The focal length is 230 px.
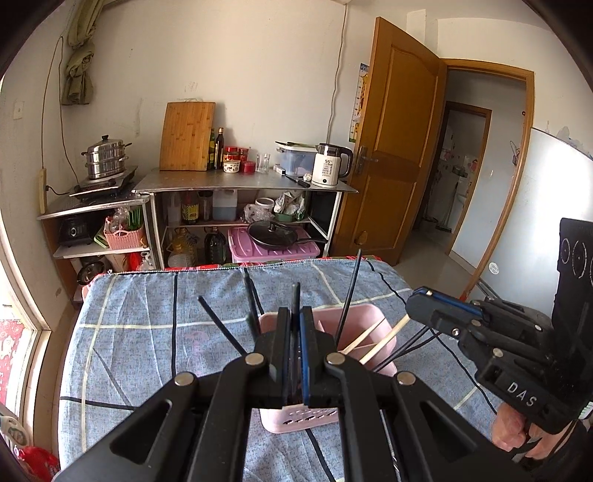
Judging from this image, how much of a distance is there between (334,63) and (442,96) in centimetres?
89.0

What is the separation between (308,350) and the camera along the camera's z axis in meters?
0.083

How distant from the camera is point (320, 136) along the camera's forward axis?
4.833 ft

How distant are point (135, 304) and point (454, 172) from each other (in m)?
4.223

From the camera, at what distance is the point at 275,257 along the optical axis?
127.8cm

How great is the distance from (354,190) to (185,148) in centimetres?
103.6

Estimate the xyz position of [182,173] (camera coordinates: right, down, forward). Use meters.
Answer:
(-0.642, -0.472, 1.149)

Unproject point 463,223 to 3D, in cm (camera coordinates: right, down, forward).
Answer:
(212.1, -39.4, 224.5)

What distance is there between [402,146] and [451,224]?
281.2 centimetres

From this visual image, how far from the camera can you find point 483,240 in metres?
2.001

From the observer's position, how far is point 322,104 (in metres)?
1.339

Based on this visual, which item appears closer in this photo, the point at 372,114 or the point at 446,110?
the point at 372,114

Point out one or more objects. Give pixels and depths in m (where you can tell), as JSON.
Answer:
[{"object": "steel steamer pot", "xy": [105, 158]}, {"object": "pink bin", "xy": [272, 252], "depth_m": 1.306}, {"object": "white kettle", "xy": [330, 165], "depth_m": 1.138}, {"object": "black pan", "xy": [273, 234], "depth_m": 1.328}, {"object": "wooden door", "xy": [393, 148], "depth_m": 1.318}, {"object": "bamboo cutting board", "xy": [186, 136], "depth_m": 1.118}]

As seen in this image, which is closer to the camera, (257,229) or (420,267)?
(257,229)

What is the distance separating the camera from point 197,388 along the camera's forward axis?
62mm

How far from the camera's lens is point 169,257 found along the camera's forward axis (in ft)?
4.133

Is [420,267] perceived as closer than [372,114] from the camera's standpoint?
No

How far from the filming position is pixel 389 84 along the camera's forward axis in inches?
40.89
